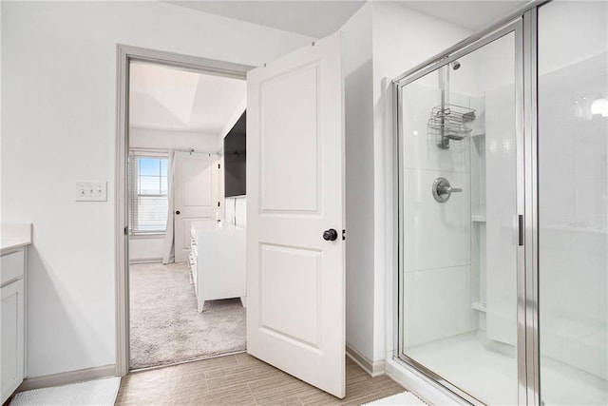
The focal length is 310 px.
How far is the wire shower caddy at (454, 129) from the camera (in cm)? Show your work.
Opposite edges: (428, 119), (475, 119)
Actual span ≈ 29.7 cm
Apparent span = 475 - 428 = 47 px
Depth = focal length · actual span / apparent span = 310 · 29.7 / 47 = 195.9 cm
